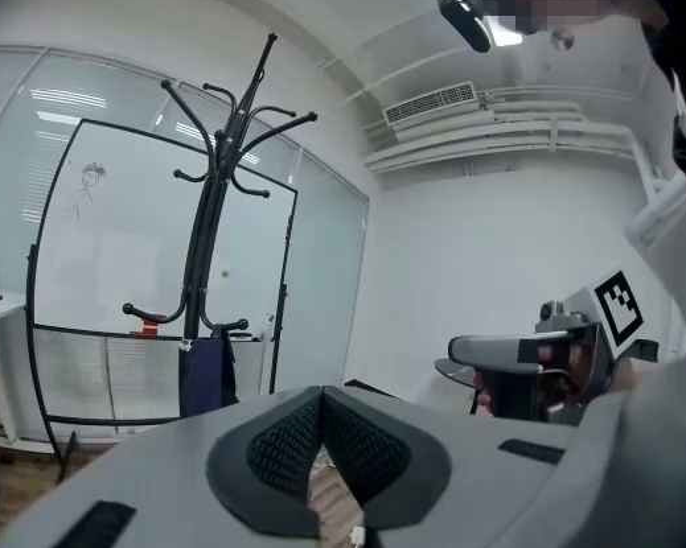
- Of point 407,300 and point 161,182, is the latter farther from the camera?
- no
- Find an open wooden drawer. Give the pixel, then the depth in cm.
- not visible
- Let me know the depth of point 401,119.
- around 169cm
